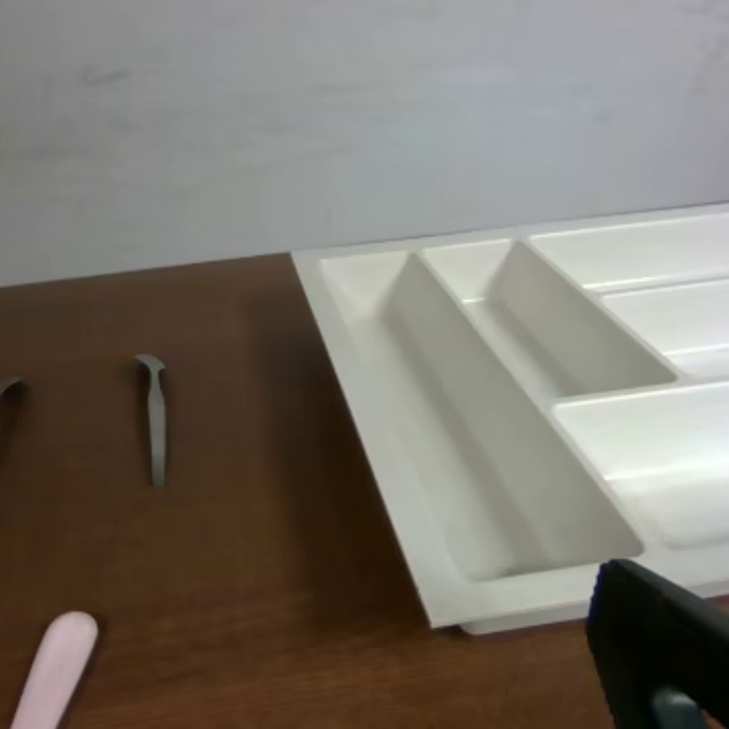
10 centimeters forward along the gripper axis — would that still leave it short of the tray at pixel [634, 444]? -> Yes
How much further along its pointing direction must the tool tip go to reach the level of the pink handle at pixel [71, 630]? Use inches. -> 5.1 inches
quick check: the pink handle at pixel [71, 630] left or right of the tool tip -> Left
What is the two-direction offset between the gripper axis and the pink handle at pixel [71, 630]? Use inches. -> Left: 3.5 inches and down: 6.0 inches
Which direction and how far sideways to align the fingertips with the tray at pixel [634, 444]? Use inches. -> Right: 7.2 inches
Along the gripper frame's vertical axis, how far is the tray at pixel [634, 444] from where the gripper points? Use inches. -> Down: 4.5 inches
